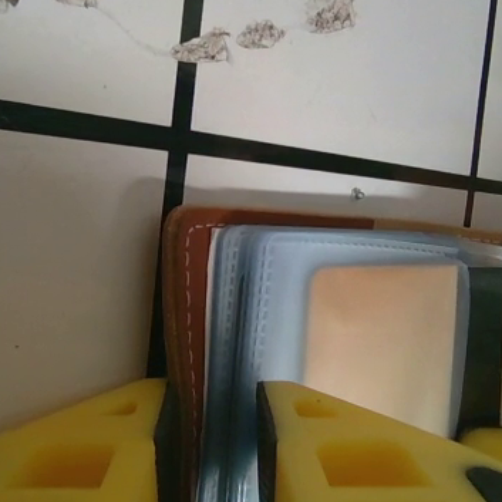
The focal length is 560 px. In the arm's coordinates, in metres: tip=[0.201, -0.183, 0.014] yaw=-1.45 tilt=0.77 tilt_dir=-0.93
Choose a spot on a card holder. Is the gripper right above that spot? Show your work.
Card holder: pixel (185, 299)
Spot straight below the gripper: (217, 405)
Gap right in the picture ≈ -0.005 m
Gap up in the picture ≈ 0.019 m
Picture right, in the arm's axes = (cos(yaw), sin(yaw)) = (cos(-1.45), sin(-1.45)) = (0.121, -0.993)
Picture up, in the arm's axes = (-sin(yaw), cos(yaw)) = (0.993, 0.121)
Move = gap right × picture right + gap up × picture up = -0.005 × (0.121, -0.993) + 0.019 × (0.993, 0.121) = (0.018, 0.007) m
Target = tip + move = (0.201, -0.183) + (0.018, 0.007) = (0.219, -0.176) m
Distance to move = √(0.018² + 0.007²) = 0.019 m
Lined up (within 0.02 m)? 0.019 < 0.02, so yes
